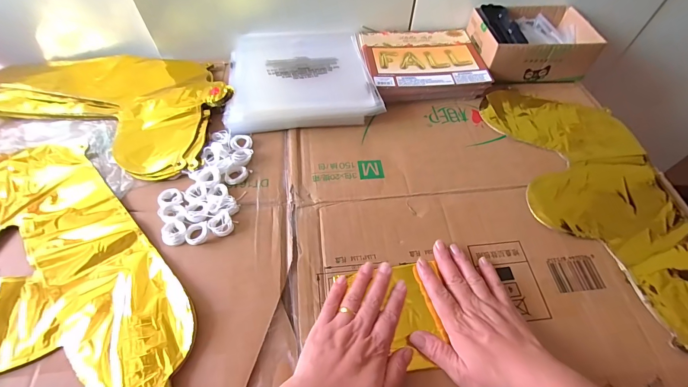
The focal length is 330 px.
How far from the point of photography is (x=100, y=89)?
0.555 m

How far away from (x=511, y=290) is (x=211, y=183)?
1.263 feet

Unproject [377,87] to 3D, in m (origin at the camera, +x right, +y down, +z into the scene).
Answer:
(0.053, -0.165, 0.507)

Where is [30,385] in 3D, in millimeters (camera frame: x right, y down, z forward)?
(-293, 179, 304)

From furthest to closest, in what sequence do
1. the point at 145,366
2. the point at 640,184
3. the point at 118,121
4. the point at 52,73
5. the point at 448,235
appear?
1. the point at 52,73
2. the point at 118,121
3. the point at 640,184
4. the point at 448,235
5. the point at 145,366

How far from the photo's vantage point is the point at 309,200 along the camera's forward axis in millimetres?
420

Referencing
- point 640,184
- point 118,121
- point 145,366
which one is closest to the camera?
point 145,366

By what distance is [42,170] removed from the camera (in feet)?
1.458

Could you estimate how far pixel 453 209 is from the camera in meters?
0.417

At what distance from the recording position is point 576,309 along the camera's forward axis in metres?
0.353

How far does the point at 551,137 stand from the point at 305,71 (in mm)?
395

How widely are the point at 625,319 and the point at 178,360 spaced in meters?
0.458

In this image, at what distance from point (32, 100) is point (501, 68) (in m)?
0.765

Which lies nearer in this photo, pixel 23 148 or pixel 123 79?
pixel 23 148

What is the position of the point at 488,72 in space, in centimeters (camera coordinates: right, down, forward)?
(23.6, -19.8, 53.2)

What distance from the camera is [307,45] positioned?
584mm

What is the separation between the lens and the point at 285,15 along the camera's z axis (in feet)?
2.038

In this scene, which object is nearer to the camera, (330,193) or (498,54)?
(330,193)

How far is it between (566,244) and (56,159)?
69.0 cm

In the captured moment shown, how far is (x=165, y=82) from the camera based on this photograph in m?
0.625

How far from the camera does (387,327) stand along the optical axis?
317mm

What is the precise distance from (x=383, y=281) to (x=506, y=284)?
0.143 m

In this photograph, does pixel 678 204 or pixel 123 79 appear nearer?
pixel 678 204
